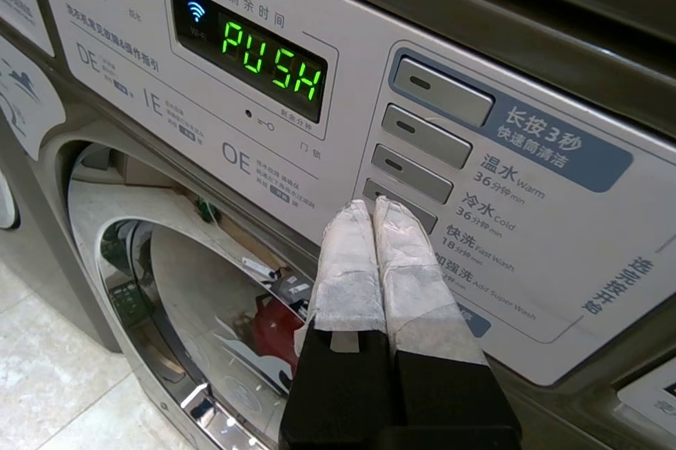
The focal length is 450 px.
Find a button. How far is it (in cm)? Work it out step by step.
Pixel: (405, 124)
Edge pixels: (384, 114), (467, 157)
Size in pixels = √((467 - 384)² + (157 - 114)²) = 93 px
Actual size ≈ 2.8 cm
Distance = focal length × actual size / size in pixels = 450 × 2.8 / 93 = 13.5 cm
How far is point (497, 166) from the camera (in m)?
0.123
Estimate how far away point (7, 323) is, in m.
1.056
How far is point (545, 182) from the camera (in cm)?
11.8
